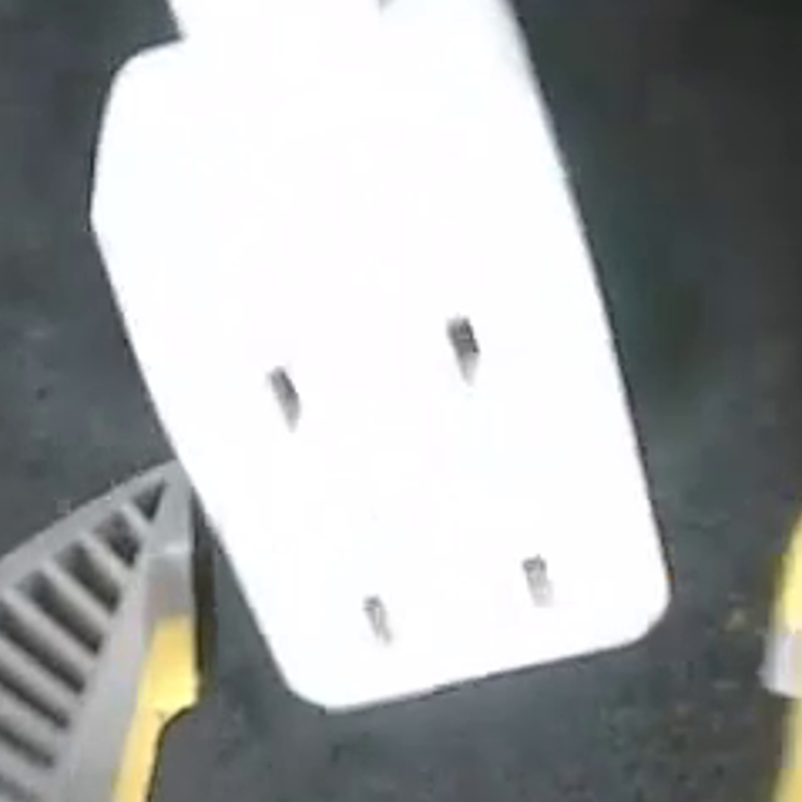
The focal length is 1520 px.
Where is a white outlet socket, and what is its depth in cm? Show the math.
Location: (377, 367)
Edges: (98, 153), (519, 26)
Size in the image = sqrt((519 - 98)^2 + (153 - 26)^2) = 440 px
Actual size ≈ 2.7 cm
Depth = focal length * actual size / size in the image = 1520 * 2.7 / 440 = 9.3 cm
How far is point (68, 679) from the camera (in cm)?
10.1
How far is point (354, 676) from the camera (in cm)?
11.3
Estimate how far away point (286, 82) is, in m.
0.092
